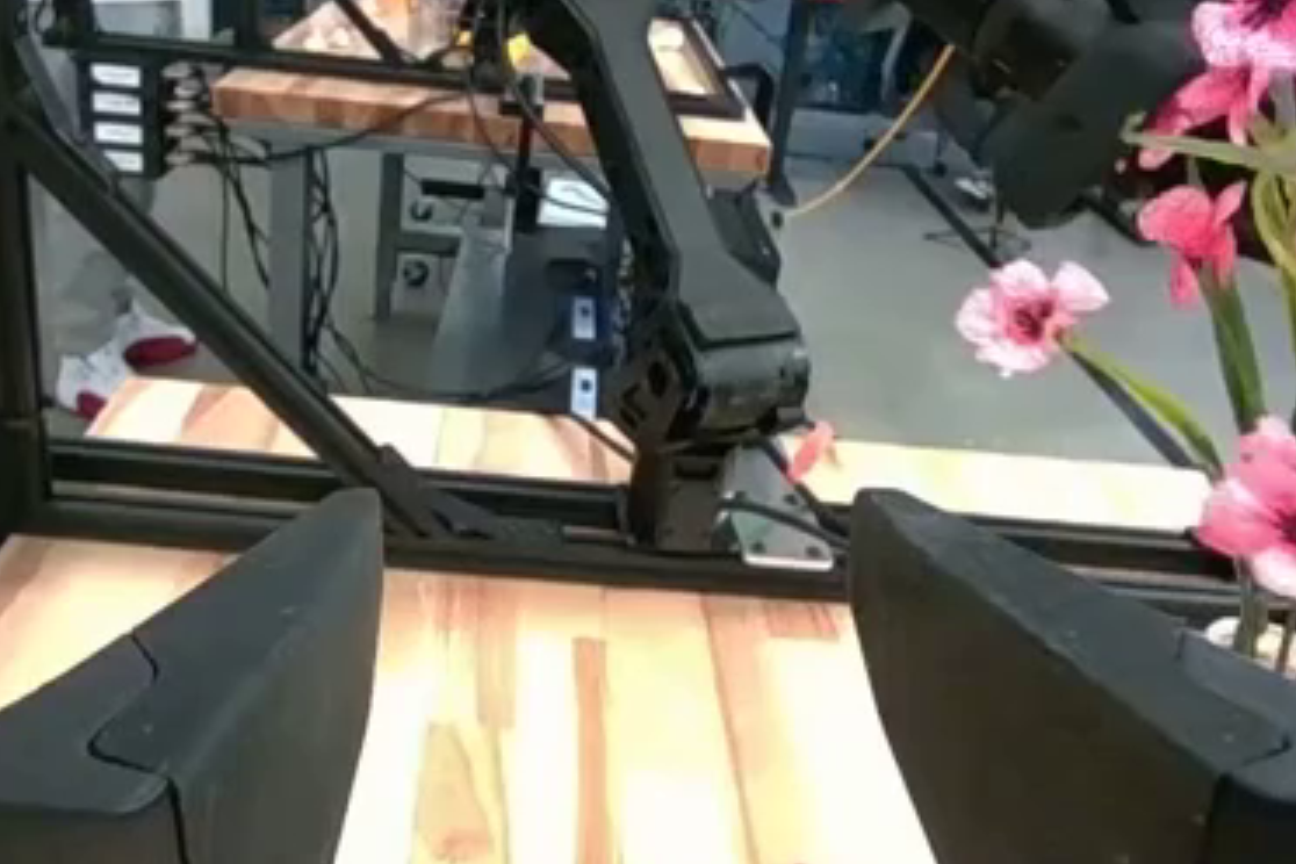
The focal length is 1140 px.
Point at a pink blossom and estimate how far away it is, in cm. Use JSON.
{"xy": [1182, 221], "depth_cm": 28.4}
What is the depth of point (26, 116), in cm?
51.5
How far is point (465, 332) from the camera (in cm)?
249.4
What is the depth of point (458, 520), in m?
0.617
